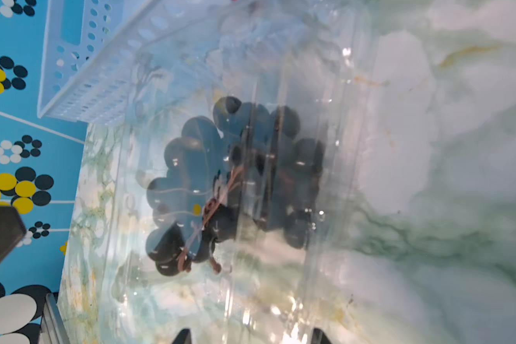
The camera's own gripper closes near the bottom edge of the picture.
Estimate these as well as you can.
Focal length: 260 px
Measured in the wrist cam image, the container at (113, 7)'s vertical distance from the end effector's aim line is 14.1 cm up.
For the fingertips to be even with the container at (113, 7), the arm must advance 34.7 cm.
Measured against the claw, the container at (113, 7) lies left.
